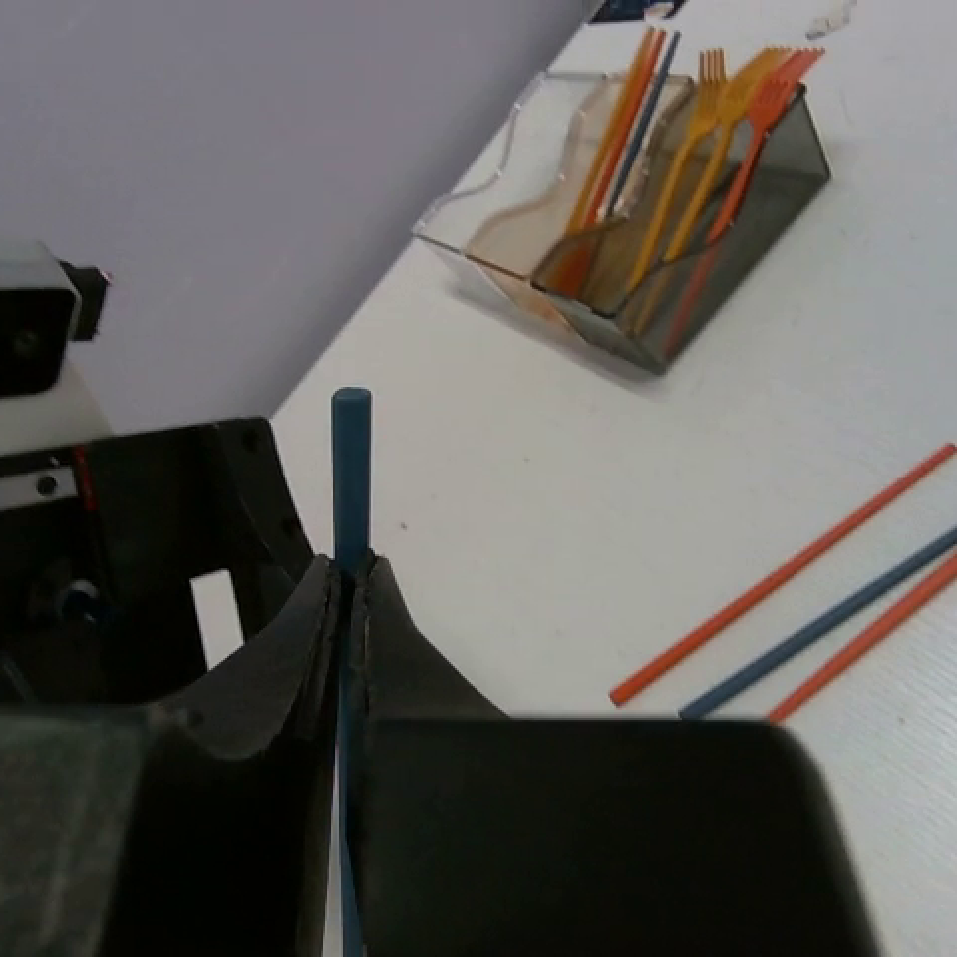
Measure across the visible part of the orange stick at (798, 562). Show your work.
True size ≈ 18.8 cm
Edge pixels: (612, 701), (955, 447)
Size in the image = √((955 − 612)² + (701 − 447)²) = 427 px
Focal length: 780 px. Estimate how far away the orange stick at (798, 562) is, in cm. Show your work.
Depth = focal length × true size ÷ size in the image = 780 × 18.8 ÷ 427 = 34.3 cm
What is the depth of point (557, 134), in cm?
65.2
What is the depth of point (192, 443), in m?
0.258
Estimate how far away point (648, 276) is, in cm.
42.7
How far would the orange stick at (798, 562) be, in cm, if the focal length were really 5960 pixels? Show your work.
Depth = focal length × true size ÷ size in the image = 5960 × 18.8 ÷ 427 = 262.4 cm
